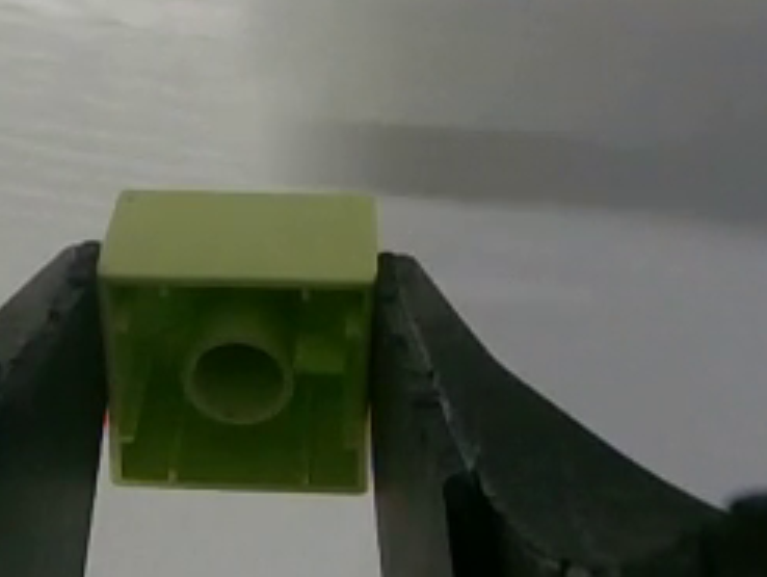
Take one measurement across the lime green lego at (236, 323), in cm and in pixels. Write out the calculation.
Physical size ≈ 3.5 cm
Edges: (233, 489), (240, 193)
Size in pixels = √((240 − 233)² + (489 − 193)²) = 296 px
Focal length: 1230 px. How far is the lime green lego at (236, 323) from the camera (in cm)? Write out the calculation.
Distance = focal length × physical size ÷ size in pixels = 1230 × 3.5 ÷ 296 = 14.5 cm
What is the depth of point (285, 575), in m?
0.226
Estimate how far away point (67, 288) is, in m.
0.128
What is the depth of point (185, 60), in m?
0.187
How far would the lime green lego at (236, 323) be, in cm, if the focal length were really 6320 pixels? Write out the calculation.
Distance = focal length × physical size ÷ size in pixels = 6320 × 3.5 ÷ 296 = 74.7 cm
